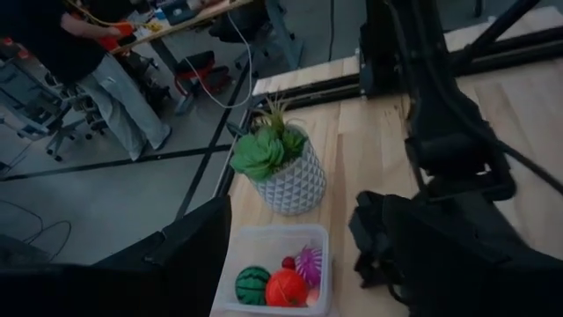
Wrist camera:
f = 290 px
**Question:** Seen from the wrist camera, should the robot steer its gripper left or right to approach the green striped ball at 252,277?
**Answer:** Left.

**Question:** Holding the gripper still, which way must the green striped ball at 252,277 be shifted, left or right as the camera sees it, to end up at the gripper?
**Answer:** Right.

